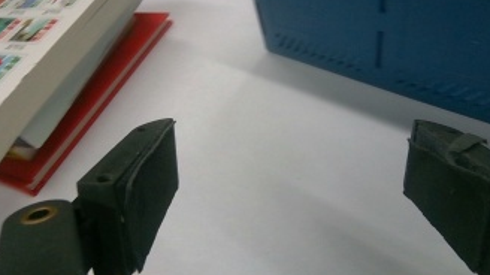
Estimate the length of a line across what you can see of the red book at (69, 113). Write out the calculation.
Actual span ≈ 17.1 cm
Edge pixels: (12, 186), (150, 13)
Span in the image = sqrt((150 - 12)^2 + (186 - 13)^2) = 221 px
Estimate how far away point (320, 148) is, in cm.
17.8
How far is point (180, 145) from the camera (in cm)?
20.1
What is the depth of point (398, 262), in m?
0.14
